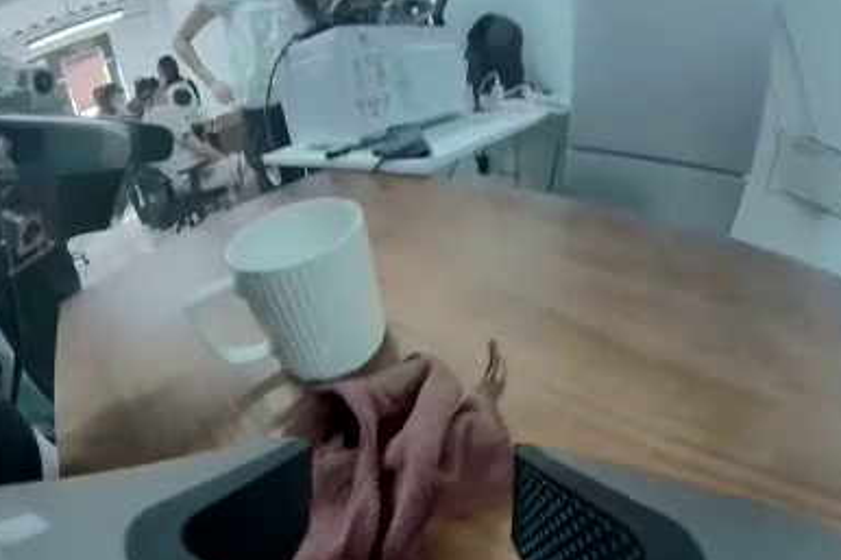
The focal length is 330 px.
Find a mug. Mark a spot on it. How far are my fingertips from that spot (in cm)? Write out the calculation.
Where the fingertips would meet: at (386, 438), depth: about 10.7 cm
Mug: at (312, 290), depth: about 18.9 cm
Forward = object depth - fingertip depth = 18.9 - 10.7 = 8.2 cm
Right of the fingertips: about -4.9 cm
Down from the fingertips: about -4.9 cm
Total distance = sqrt(forward^2 + right^2 + down^2) = sqrt(8.2^2 + (-4.9)^2 + (-4.9)^2) = 10.7 cm
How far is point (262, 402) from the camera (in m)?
0.212
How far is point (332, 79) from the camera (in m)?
0.639
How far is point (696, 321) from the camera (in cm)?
21.2
